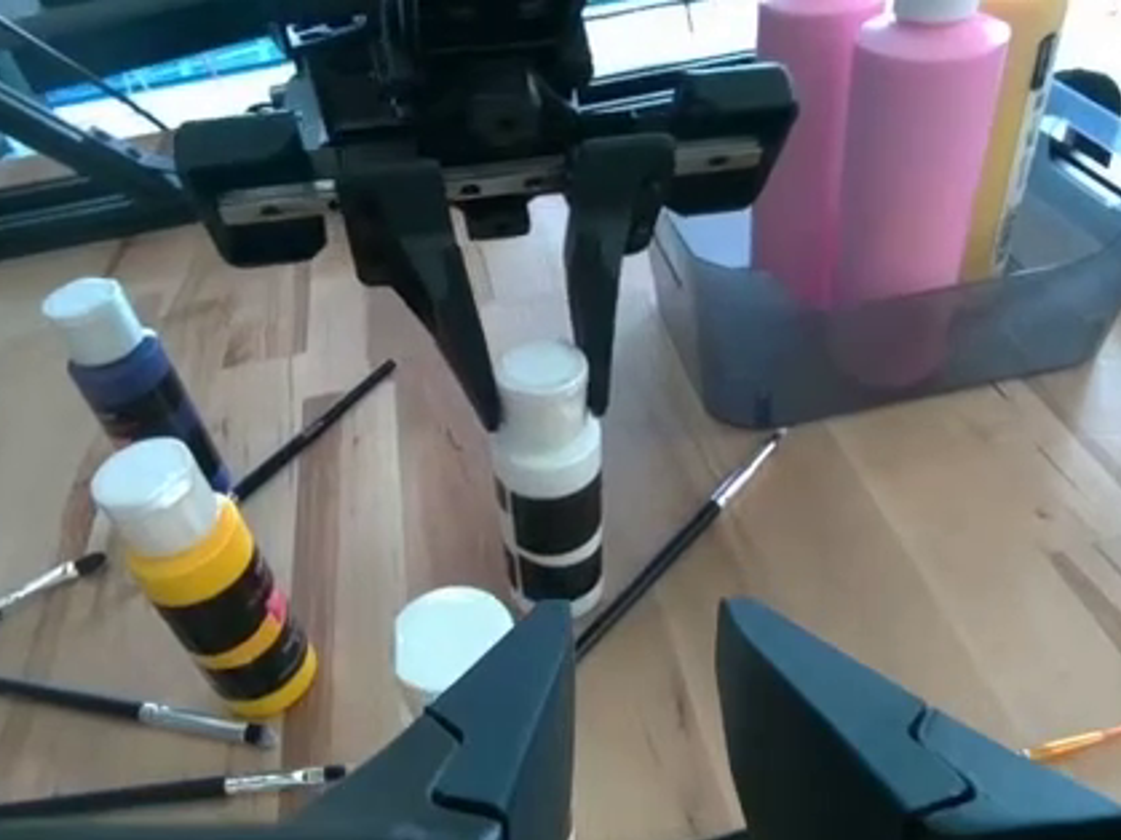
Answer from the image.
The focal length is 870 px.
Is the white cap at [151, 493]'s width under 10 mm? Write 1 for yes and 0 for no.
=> 0
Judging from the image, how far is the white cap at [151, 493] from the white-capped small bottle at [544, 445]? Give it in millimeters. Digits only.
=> 105
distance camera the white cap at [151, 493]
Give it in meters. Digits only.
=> 0.226
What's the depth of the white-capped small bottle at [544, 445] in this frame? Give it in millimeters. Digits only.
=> 247
